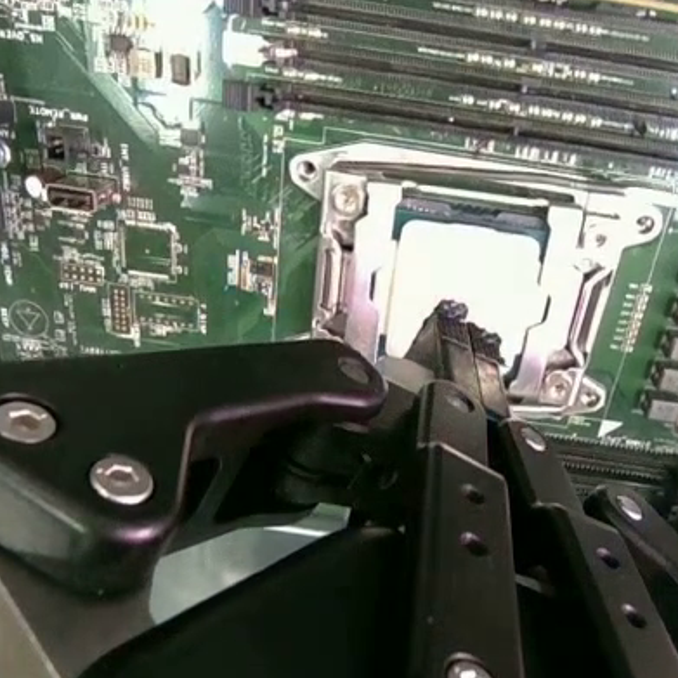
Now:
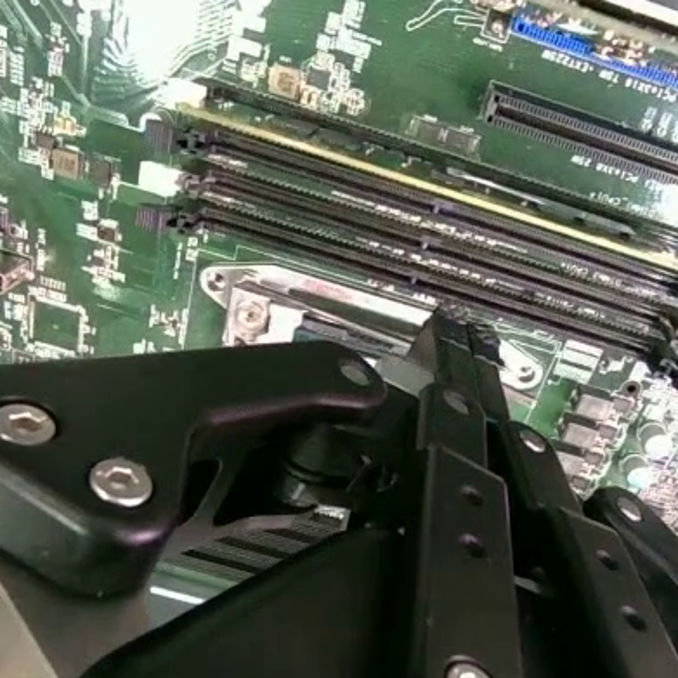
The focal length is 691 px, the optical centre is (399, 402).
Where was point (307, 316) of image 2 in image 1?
[406, 193]
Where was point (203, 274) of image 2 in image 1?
[292, 165]
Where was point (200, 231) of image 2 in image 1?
[285, 114]
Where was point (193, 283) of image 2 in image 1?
[283, 177]
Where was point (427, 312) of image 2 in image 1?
[531, 173]
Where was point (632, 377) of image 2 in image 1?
out of view
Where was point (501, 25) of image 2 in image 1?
out of view
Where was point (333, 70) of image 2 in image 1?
out of view
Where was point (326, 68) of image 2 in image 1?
out of view
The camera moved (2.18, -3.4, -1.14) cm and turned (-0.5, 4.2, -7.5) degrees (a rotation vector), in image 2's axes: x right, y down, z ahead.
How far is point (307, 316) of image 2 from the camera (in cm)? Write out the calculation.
In image 1: (406, 193)
Lens distortion: small
With the camera's turn undone = (406, 193) rotated by (0.5, -4.2, 7.5) degrees = (383, 186)
Disparity in y = 186 − 316 = -130 px
Pixels from centre = 186 − 402 = -216 px
Depth = (focal length × move down − pixels from centre × move ahead) / disparity = (691 × (-3.4) − (-216) × (-1.14)) / (-130) = (-2349.4 − 246.24) / (-130) = -2595.64 / (-130) = 20.0 cm
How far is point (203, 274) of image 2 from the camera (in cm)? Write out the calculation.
In image 1: (292, 165)
Lens distortion: small
With the camera's turn undone = (292, 165) rotated by (0.5, -4.2, 7.5) degrees = (272, 140)
Disparity in y = 140 − 274 = -134 px
Pixels from centre = 140 − 402 = -262 px
Depth = (focal length × move down − pixels from centre × move ahead) / disparity = (691 × (-3.4) − (-262) × (-1.14)) / (-134) = (-2349.4 − 298.68) / (-134) = -2648.08 / (-134) = 19.8 cm
